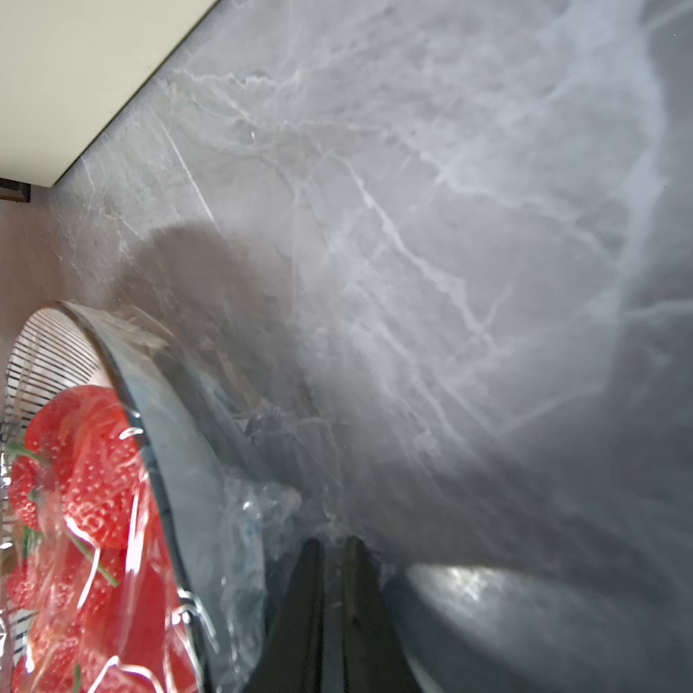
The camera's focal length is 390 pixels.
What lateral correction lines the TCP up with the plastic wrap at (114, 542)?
left 6.3cm
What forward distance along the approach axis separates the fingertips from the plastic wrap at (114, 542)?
approx. 1.3cm
